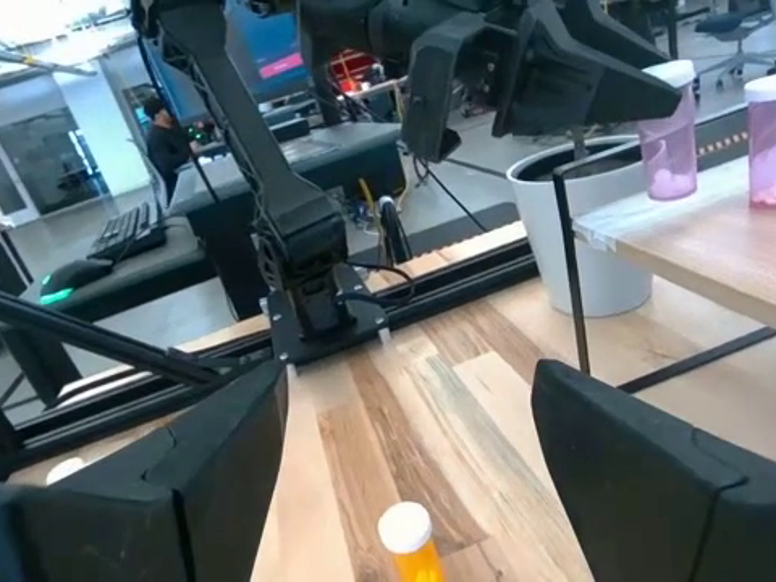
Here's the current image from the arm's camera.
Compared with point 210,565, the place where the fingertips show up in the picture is higher.
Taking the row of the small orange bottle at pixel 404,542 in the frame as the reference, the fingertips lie above it.
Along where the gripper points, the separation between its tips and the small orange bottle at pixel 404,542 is 10.2cm.
